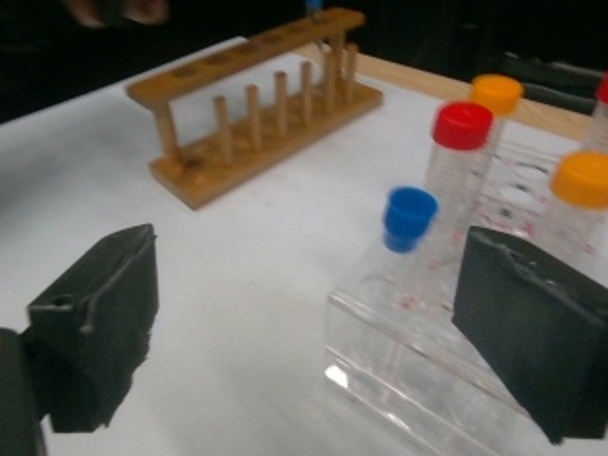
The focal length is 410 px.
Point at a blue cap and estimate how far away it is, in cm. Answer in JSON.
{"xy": [413, 204], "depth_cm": 13.6}
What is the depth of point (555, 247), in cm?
15.4
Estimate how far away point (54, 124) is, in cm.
45.3
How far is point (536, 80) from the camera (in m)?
1.801
